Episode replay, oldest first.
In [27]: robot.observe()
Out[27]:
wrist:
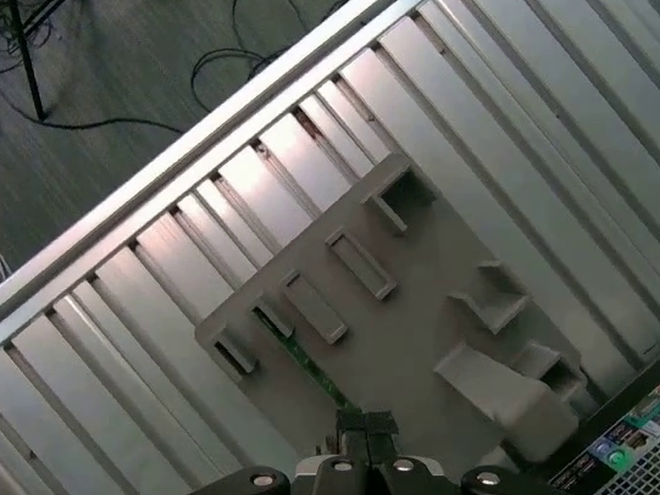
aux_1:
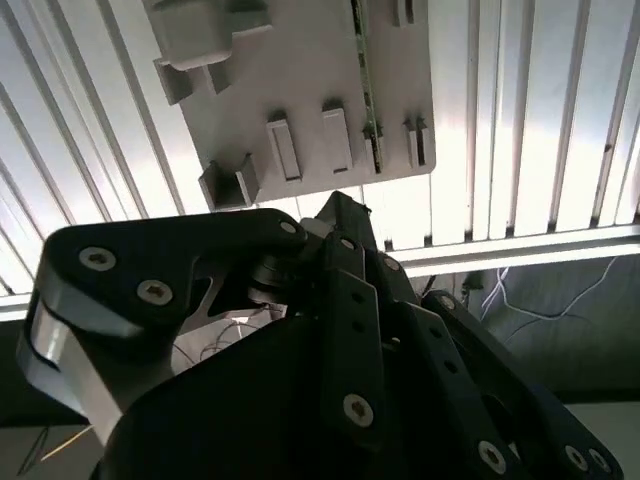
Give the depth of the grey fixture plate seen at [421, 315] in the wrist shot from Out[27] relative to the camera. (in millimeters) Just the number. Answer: 360
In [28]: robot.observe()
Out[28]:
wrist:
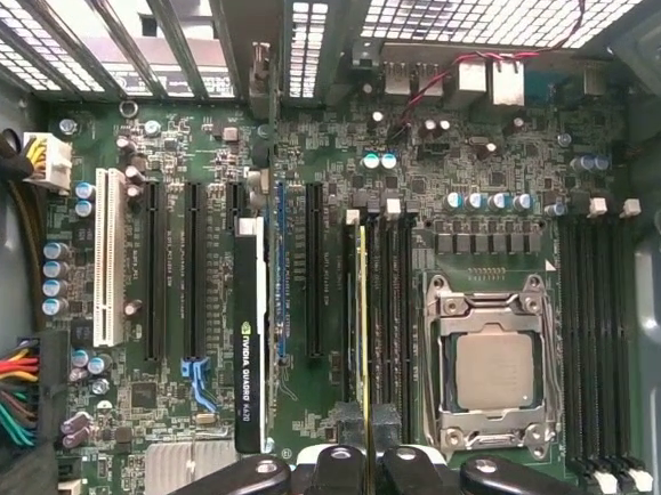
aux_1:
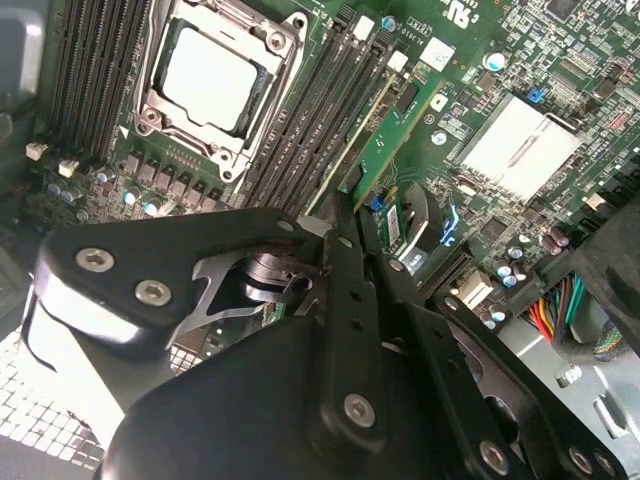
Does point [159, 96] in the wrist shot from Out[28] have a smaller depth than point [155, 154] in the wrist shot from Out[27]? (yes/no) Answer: yes
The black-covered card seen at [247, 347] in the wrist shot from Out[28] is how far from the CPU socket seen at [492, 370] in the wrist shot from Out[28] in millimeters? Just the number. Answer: 141
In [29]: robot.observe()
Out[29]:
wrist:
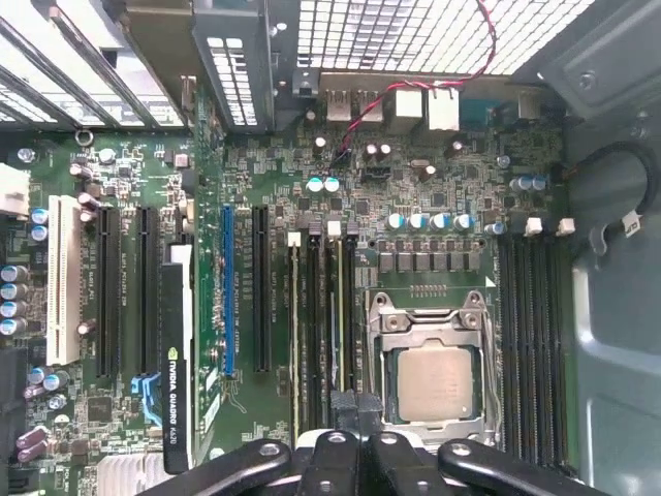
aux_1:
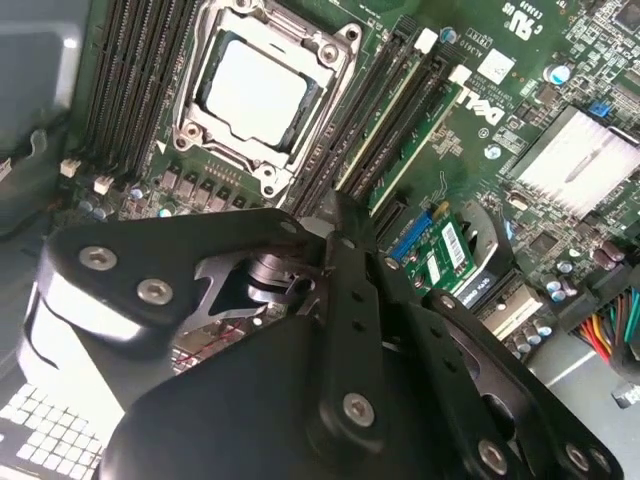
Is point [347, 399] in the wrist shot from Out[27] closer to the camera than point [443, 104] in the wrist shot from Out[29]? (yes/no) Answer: no
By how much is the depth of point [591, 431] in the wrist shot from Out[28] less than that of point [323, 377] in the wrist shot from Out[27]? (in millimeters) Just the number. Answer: 103
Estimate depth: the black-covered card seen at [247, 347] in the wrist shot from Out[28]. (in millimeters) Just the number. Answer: 167
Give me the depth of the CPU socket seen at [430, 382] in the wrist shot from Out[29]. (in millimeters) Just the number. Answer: 229
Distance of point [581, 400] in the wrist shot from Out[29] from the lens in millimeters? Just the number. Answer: 240
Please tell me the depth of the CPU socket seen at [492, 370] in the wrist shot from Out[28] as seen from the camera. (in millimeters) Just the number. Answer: 240
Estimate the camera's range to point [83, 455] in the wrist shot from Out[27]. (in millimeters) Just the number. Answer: 358
